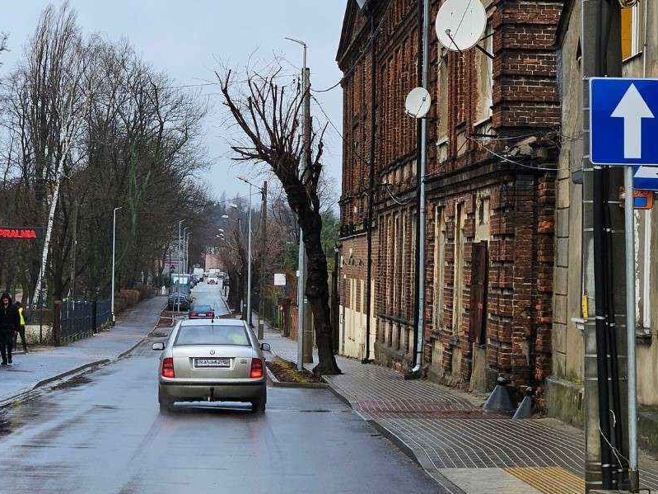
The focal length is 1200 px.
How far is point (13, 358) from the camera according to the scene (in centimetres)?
3420

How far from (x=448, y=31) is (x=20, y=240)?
52.0 meters

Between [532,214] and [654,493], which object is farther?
[532,214]

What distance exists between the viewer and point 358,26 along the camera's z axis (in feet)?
136

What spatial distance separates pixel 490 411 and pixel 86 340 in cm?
3966

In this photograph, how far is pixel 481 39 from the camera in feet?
64.6

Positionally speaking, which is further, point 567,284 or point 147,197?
point 147,197

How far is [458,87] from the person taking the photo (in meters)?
23.9

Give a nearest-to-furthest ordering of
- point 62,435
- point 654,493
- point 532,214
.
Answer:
point 654,493, point 62,435, point 532,214

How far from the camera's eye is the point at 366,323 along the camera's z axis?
39056 mm

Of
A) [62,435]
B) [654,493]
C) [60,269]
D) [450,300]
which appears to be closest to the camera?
[654,493]

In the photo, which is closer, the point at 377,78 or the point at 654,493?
the point at 654,493

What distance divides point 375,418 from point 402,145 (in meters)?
15.4

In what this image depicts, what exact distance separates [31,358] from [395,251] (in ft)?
36.3

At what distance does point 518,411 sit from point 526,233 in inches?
111

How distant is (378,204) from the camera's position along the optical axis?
36.4m

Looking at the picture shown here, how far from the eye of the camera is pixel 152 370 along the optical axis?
31.8 metres

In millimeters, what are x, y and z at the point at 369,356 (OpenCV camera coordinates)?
(1285, 3487, 38084)

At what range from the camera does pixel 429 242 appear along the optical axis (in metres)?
26.6

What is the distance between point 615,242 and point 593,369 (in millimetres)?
991

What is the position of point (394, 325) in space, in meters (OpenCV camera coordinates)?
(1.80, 2.14, 32.65)

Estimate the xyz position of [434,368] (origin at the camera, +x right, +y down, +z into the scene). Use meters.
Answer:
(2.25, 2.58, 25.48)

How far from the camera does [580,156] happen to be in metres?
16.5
